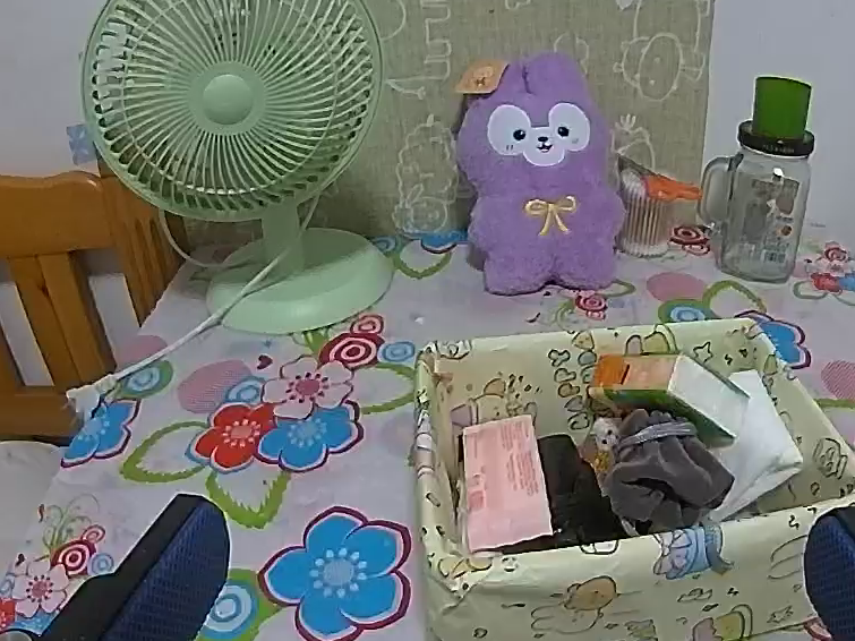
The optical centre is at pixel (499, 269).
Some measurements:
How many cm is the purple plush toy from the camera along each axis? The axes are x right, y down, z forward; give signed x, y, z.
Answer:
[1.9, -14.0, 60.0]
Assuming the axes x right, y down, z forward, what is the location of the green lid in cm relative to the camera?
Answer:
[24.0, -17.7, 56.3]
quick one: x, y, z of the green desk fan from the camera in cm? axes x right, y down, z forward.
Answer:
[-18.4, -15.5, 41.1]
